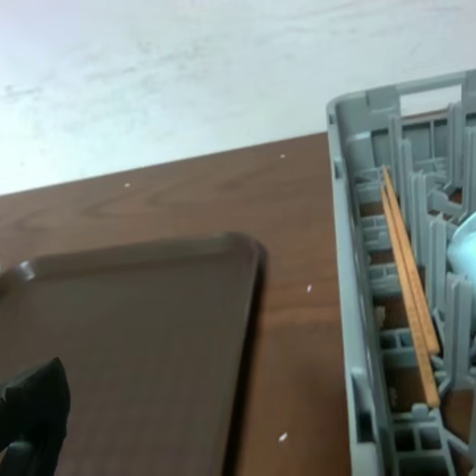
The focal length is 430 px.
(1) What's the spacing between the jaw tips and the grey rack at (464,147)? I need it in centimeters. Round it. Leave out the unit.
Solution: 31
(2) In this image, how far are the gripper's fingertips from the brown serving tray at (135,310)? I need it in centimeters. Round it. Leave out the unit.
Solution: 33
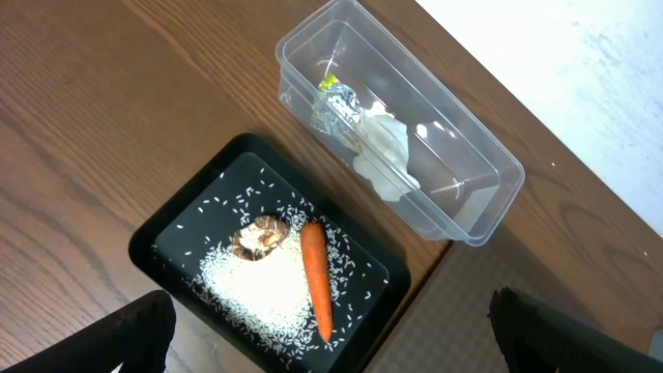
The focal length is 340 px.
(3) What's the spacing between the jaw tips and the orange carrot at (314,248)? I need it in centimeters. Round it. Leave out the unit.
Solution: 30
(4) In this image, how far are the gripper's fingertips from the black tray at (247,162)? I need it in centimeters. Round it. Leave out the unit.
Solution: 34
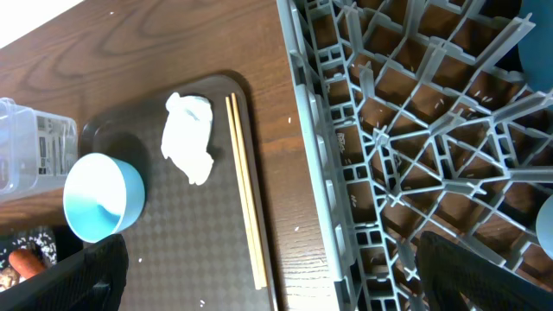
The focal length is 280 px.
(5) What's the spacing between the jaw tips and the light-blue cup at (104,194)? I need it in centimeters. Round it. Leave out the unit.
Solution: 42
(6) In this image, how far are the gripper's fingertips from the grey rack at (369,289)? I need it in centimeters. Round it. Leave out the unit.
Solution: 24
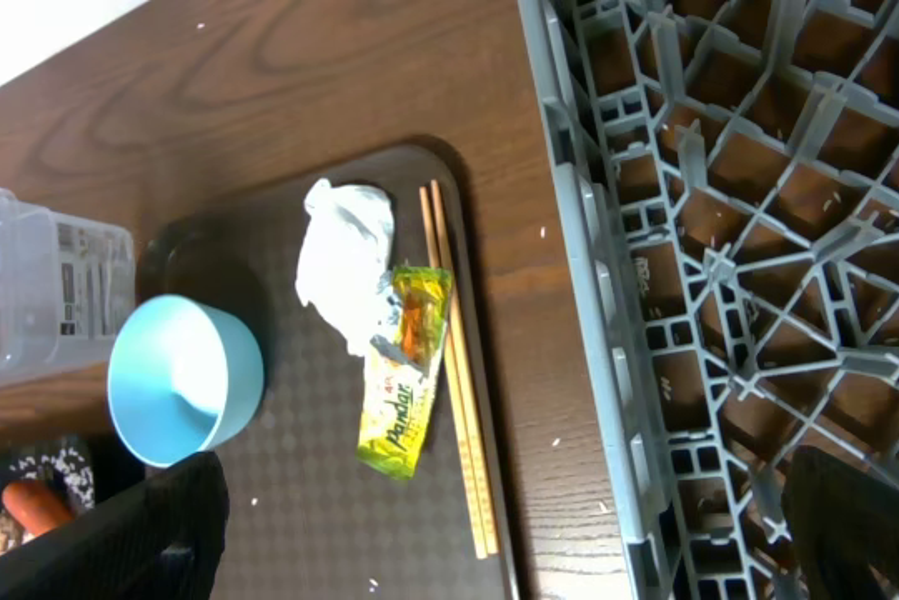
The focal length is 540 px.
(7) What's the spacing between the jaw tips and the light-blue cup? I need it in centimeters. Round it. Leave out the unit.
Solution: 42
